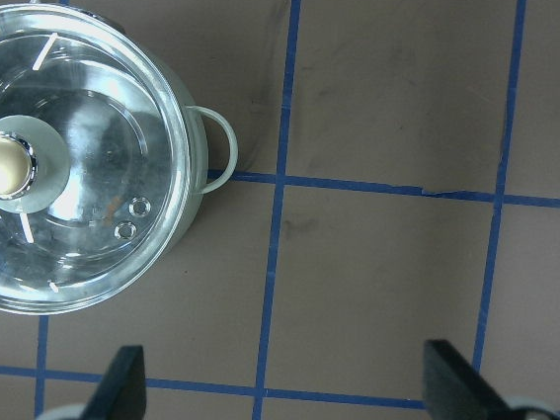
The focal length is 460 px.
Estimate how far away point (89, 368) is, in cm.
50.3
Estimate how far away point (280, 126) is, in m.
0.482
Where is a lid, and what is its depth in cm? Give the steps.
Location: (58, 147)
Endpoints: (58, 5), (58, 311)
Apparent size = 311 - 5 = 306 px
Physical size ≈ 23.3 cm
Depth = focal length * physical size / apparent size = 460 * 23.3 / 306 = 35.0 cm
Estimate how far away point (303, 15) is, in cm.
47.3
